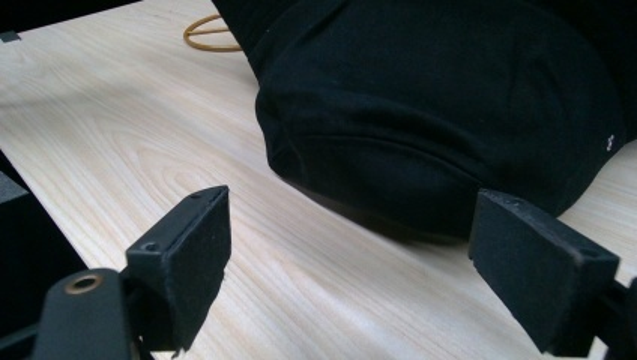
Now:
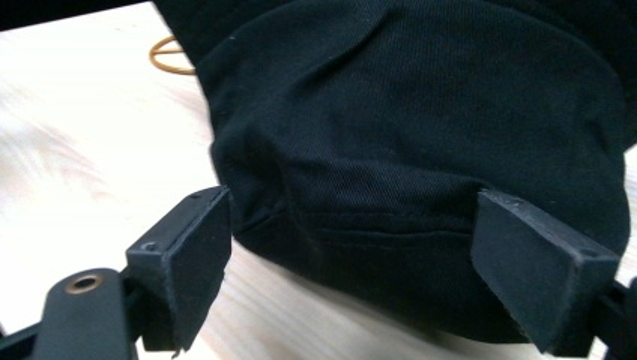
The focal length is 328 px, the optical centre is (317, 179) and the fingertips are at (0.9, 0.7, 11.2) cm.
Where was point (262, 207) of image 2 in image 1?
[281, 142]
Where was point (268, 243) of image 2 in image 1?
[287, 167]
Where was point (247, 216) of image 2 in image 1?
[274, 149]
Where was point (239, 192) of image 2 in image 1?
[268, 131]
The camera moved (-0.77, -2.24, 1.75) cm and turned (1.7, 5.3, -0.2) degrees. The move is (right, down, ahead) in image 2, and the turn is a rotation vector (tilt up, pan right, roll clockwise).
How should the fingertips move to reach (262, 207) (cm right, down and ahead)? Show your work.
Match in image 1: (281, 142)
Lens distortion: small
With the camera's turn undone = (281, 142) rotated by (-1.7, -5.3, 0.2) degrees = (250, 151)
Shift in y = 151 - 207 = -56 px
Pixels from centre = 151 - 179 = -28 px
Depth = (focal length * move down - pixels from centre * move ahead) / shift = (328 * (-2.24) - (-28) * 1.75) / (-56) = (-734.72 - (-49)) / (-56) = -685.72 / (-56) = 12.2 cm
Right of the camera = (x - centre x) * depth / focal length = (262 - 317) * 12.2 / 328 = -2.0 cm
Down from the camera = (y - centre y) * depth / focal length = (207 - 179) * 12.2 / 328 = 1.0 cm
From the fingertips = (right, down, depth) - fingertips = (-2.0, 1.0, 12.2) - (0.9, 0.7, 11.2) = (-2.9, 0.3, 1.0) cm
Between the fingers? maybe
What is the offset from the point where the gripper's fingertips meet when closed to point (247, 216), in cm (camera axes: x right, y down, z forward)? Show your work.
Match in image 1: (274, 149)
Lens distortion: small
With the camera's turn undone = (274, 149) rotated by (-1.7, -5.3, 0.2) degrees = (243, 158)
Shift in y = 158 - 216 = -58 px
Pixels from centre = 158 - 179 = -21 px
Depth = (focal length * move down - pixels from centre * move ahead) / shift = (328 * (-2.24) - (-21) * 1.75) / (-58) = (-734.72 - (-36.75)) / (-58) = -697.97 / (-58) = 12.0 cm
Right of the camera = (x - centre x) * depth / focal length = (247 - 317) * 12.0 / 328 = -2.6 cm
Down from the camera = (y - centre y) * depth / focal length = (216 - 179) * 12.0 / 328 = 1.4 cm
From the fingertips = (right, down, depth) - fingertips = (-2.6, 1.4, 12.0) - (0.9, 0.7, 11.2) = (-3.5, 0.7, 0.8) cm
Between the fingers? maybe
